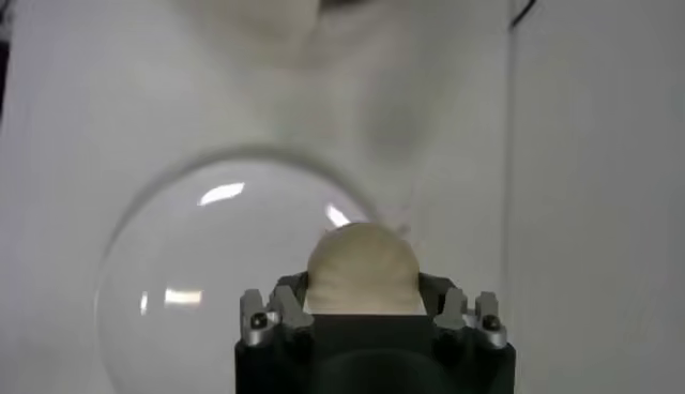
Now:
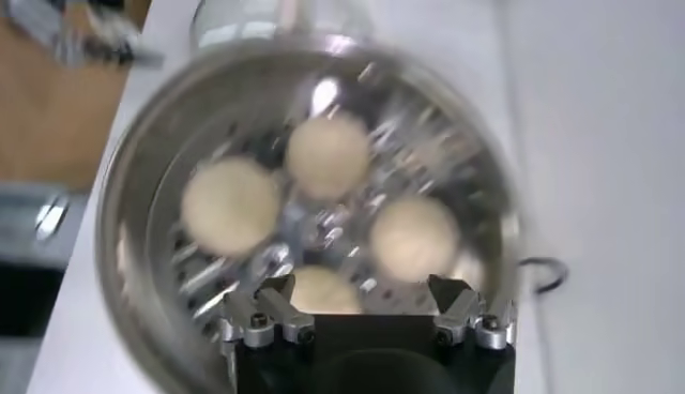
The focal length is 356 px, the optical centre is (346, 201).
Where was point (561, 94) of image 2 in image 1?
out of view
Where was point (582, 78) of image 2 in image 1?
out of view
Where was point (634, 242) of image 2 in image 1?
out of view
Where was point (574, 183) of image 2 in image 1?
out of view
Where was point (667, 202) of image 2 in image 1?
out of view
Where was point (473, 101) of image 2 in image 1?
out of view
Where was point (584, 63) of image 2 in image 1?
out of view
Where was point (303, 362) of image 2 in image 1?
on the gripper
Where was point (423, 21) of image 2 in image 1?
out of view
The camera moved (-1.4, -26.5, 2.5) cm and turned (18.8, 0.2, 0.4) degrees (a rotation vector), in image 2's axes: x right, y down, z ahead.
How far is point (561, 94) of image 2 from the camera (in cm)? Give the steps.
Match in image 1: out of view, so can't triangulate
Estimated depth ≈ 62.2 cm
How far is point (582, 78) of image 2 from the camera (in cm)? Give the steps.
Match in image 1: out of view, so can't triangulate
Estimated depth ≈ 64.5 cm
